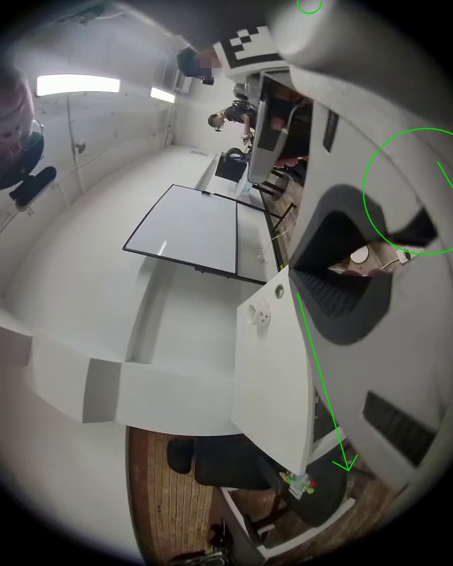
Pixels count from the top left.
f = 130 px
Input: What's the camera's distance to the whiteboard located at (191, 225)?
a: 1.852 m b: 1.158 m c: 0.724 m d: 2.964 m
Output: b: 1.158 m
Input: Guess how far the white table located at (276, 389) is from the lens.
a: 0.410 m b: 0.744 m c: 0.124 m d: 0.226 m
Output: a: 0.410 m
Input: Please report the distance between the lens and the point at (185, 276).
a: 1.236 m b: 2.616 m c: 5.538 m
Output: a: 1.236 m
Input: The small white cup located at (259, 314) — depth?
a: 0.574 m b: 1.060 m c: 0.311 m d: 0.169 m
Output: a: 0.574 m
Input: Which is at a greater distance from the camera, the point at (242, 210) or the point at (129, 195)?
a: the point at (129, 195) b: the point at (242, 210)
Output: b: the point at (242, 210)
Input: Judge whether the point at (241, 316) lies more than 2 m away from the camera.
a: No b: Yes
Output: a: No
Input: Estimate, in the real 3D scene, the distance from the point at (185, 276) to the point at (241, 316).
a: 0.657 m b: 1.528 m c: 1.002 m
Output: a: 0.657 m
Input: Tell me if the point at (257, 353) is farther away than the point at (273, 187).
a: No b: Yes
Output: a: No
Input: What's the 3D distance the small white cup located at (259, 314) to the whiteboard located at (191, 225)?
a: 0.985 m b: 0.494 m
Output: a: 0.985 m
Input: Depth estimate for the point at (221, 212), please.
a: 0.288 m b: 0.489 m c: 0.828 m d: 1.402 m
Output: d: 1.402 m
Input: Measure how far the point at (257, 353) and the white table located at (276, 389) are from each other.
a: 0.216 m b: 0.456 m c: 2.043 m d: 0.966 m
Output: a: 0.216 m
